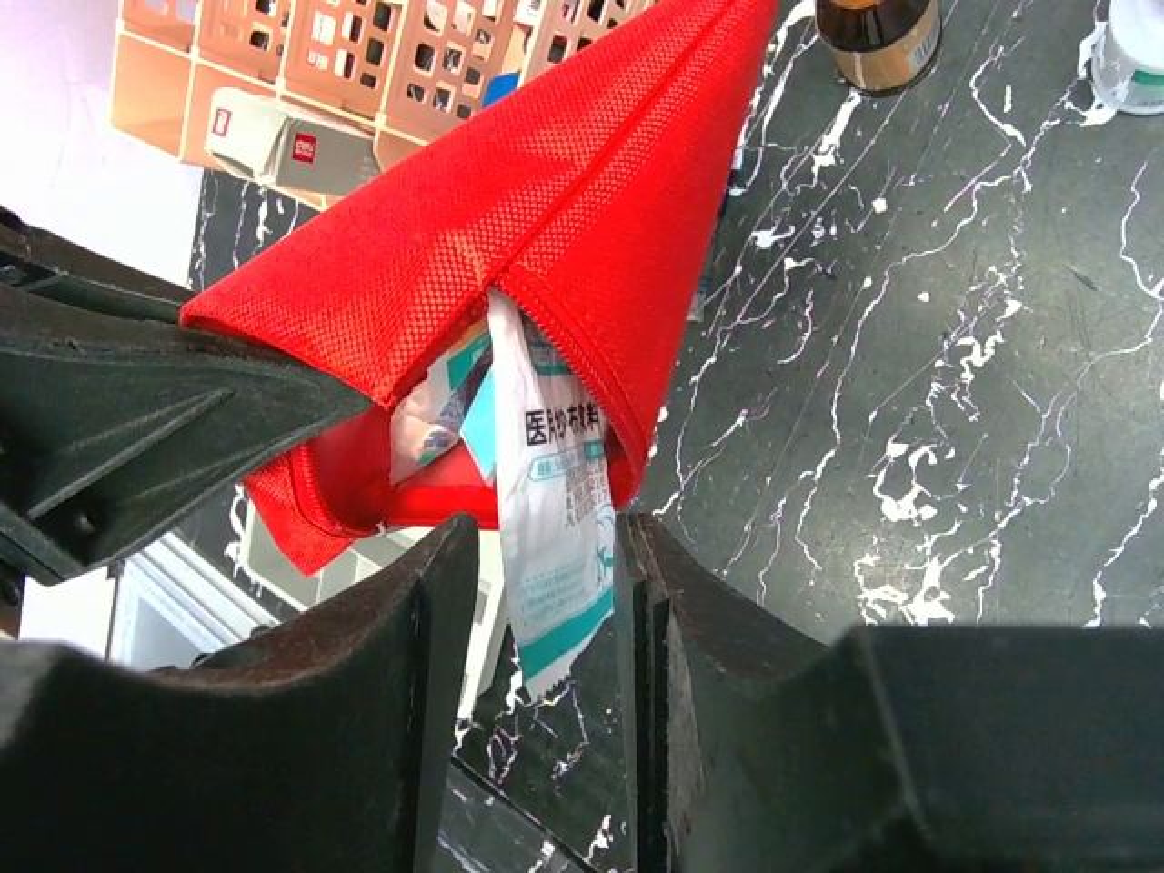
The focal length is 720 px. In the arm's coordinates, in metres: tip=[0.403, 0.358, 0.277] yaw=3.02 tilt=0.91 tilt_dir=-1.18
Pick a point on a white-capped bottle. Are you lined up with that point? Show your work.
White-capped bottle: pixel (1130, 50)
Going straight down, the gripper lands at: (544, 523)
Error right in the image ≈ 0.112 m
Error up in the image ≈ 0.141 m
Image right, in the arm's axes = (cos(yaw), sin(yaw)) = (cos(3.02), sin(3.02)) = (-0.993, 0.121)
Image up, in the arm's axes = (-sin(yaw), cos(yaw)) = (-0.121, -0.993)
Move = error right × image right + error up × image up = 0.112 × (-0.993, 0.121) + 0.141 × (-0.121, -0.993) = (-0.128, -0.126) m
Target = tip + move = (0.403, 0.358) + (-0.128, -0.126) = (0.275, 0.232) m
Length of the move = √((-0.128)² + (-0.126)²) = 0.180 m
Lined up (within 0.02 m)? 0.180 ≥ 0.02, so no
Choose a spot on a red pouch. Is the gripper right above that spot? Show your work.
Red pouch: pixel (571, 199)
Going straight down, the gripper lands at: (544, 523)
Error right in the image ≈ 0.009 m
Error up in the image ≈ 0.064 m
Image right, in the arm's axes = (cos(yaw), sin(yaw)) = (cos(3.02), sin(3.02)) = (-0.993, 0.121)
Image up, in the arm's axes = (-sin(yaw), cos(yaw)) = (-0.121, -0.993)
Move = error right × image right + error up × image up = 0.009 × (-0.993, 0.121) + 0.064 × (-0.121, -0.993) = (-0.017, -0.062) m
Target = tip + move = (0.403, 0.358) + (-0.017, -0.062) = (0.386, 0.296) m
Length of the move = √((-0.017)² + (-0.062)²) = 0.064 m
Lined up (within 0.02 m)? 0.064 ≥ 0.02, so no
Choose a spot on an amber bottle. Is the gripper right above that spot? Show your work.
Amber bottle: pixel (883, 40)
Going straight down, the gripper lands at: (544, 523)
Error right in the image ≈ 0.033 m
Error up in the image ≈ 0.158 m
Image right, in the arm's axes = (cos(yaw), sin(yaw)) = (cos(3.02), sin(3.02)) = (-0.993, 0.121)
Image up, in the arm's axes = (-sin(yaw), cos(yaw)) = (-0.121, -0.993)
Move = error right × image right + error up × image up = 0.033 × (-0.993, 0.121) + 0.158 × (-0.121, -0.993) = (-0.052, -0.153) m
Target = tip + move = (0.403, 0.358) + (-0.052, -0.153) = (0.351, 0.205) m
Length of the move = √((-0.052)² + (-0.153)²) = 0.162 m
Lined up (within 0.02 m)? 0.162 ≥ 0.02, so no
